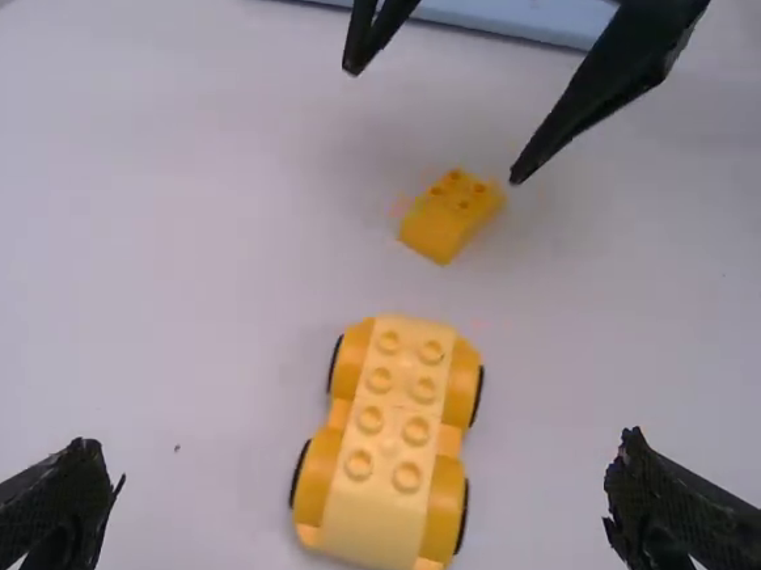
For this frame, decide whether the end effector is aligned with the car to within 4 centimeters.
no

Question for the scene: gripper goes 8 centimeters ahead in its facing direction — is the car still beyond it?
no

